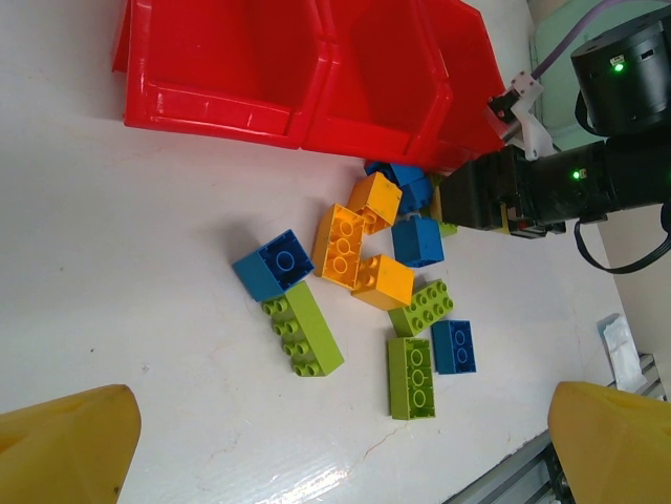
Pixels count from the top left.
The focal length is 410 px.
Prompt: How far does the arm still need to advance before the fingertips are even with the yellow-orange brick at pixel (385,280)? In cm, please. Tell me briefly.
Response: Approximately 21.4 cm.

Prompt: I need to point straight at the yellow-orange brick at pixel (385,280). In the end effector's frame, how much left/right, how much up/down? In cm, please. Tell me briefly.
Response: The gripper should go 3.5 cm right and 8.9 cm down.

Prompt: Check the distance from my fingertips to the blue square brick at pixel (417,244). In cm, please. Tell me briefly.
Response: It's 28.1 cm.

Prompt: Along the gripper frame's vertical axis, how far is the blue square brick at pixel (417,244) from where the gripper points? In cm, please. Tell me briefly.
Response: It's 7.9 cm down in the gripper's frame.

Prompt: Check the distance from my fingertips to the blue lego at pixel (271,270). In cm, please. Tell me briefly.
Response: 18.0 cm in a straight line.

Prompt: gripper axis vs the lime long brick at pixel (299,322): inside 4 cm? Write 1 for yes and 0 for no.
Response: 0

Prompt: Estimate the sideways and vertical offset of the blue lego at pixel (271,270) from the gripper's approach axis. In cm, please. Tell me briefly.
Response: It's 4.5 cm left and 5.5 cm down.

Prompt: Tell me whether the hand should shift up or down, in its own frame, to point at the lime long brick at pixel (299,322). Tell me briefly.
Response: Move down.

